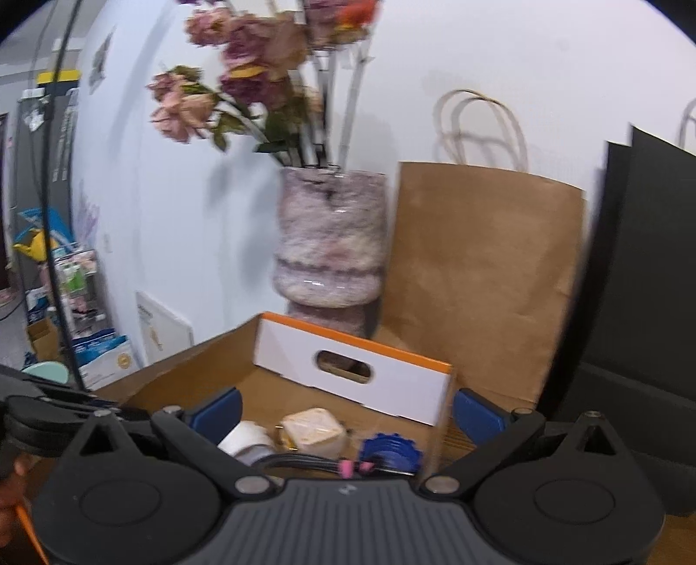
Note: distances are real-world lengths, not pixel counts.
| Distance (the point at (583, 103), the point at (587, 146)) | 5.3 centimeters. |
| sensor-to-point at (587, 146) distance | 24.4 centimeters. |
| the point at (317, 352) depth estimate | 35.8 centimeters. |
